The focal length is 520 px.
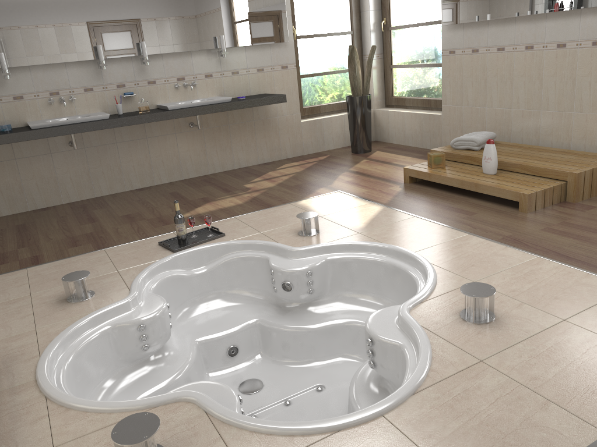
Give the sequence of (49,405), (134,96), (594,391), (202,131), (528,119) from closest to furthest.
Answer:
1. (594,391)
2. (49,405)
3. (528,119)
4. (134,96)
5. (202,131)

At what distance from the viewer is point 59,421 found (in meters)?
1.89

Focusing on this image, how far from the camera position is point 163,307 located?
283 cm

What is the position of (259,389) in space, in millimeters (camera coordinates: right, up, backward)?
(-228, -962, -2999)

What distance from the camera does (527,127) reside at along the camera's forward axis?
4.69 m

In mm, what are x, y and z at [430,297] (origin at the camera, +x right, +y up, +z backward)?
(646, -361, -2531)

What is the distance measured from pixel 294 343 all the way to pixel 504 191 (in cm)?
184

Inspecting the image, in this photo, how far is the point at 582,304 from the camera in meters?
2.33

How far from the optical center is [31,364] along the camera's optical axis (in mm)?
2291

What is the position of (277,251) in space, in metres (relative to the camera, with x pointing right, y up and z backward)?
(-0.14, -0.18, -3.36)

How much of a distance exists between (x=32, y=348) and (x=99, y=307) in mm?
419

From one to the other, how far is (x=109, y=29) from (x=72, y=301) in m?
3.01

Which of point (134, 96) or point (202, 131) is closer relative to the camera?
point (134, 96)

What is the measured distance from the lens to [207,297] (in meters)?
3.49

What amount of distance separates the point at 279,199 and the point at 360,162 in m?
1.43

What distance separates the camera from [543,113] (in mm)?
4519

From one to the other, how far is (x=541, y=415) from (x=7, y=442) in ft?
5.99

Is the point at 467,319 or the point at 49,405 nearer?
the point at 49,405

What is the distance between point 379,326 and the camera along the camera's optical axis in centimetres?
241

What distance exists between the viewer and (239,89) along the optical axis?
5.66 m

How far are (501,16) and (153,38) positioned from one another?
3232mm

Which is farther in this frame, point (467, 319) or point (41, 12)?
point (41, 12)

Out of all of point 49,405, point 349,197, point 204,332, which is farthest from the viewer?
point 349,197
